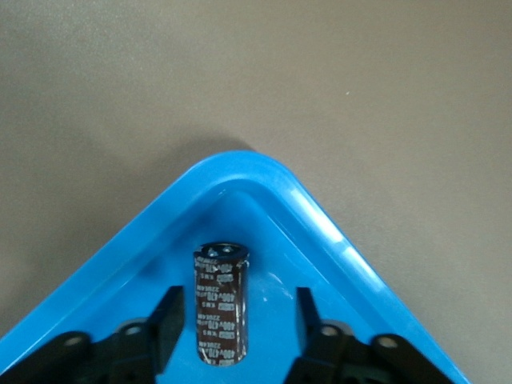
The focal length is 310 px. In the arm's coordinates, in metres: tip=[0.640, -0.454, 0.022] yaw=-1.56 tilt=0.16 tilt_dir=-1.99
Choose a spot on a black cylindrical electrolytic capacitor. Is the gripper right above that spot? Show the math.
Black cylindrical electrolytic capacitor: at (221, 263)
Going straight down, the gripper lands at: (239, 312)
Error right in the image ≈ -0.009 m
Error up in the image ≈ 0.031 m
Image right, in the arm's axes = (cos(yaw), sin(yaw)) = (cos(-1.56), sin(-1.56)) = (0.011, -1.000)
Image up, in the arm's axes = (-sin(yaw), cos(yaw)) = (1.000, 0.011)
Move = error right × image right + error up × image up = -0.009 × (0.011, -1.000) + 0.031 × (1.000, 0.011) = (0.031, 0.009) m
Target = tip + move = (0.640, -0.454) + (0.031, 0.009) = (0.671, -0.445) m
Length of the move = √(0.031² + 0.009²) = 0.032 m
Lined up (within 0.02 m)? 0.032 ≥ 0.02, so no
